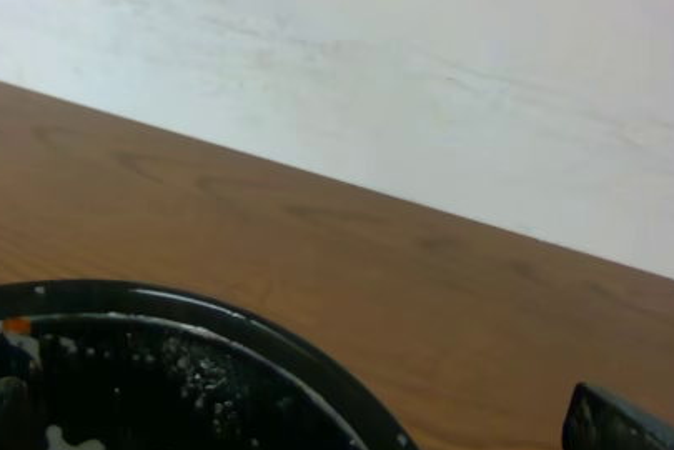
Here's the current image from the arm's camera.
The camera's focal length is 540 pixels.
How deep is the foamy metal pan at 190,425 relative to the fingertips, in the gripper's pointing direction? 14.9 cm
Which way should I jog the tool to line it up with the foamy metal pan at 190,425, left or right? left
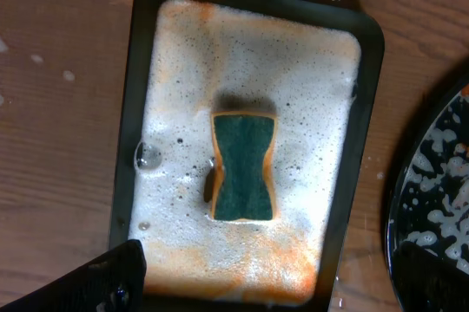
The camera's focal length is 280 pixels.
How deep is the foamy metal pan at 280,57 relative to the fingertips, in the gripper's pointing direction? 18.5 cm
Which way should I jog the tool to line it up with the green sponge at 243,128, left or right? left
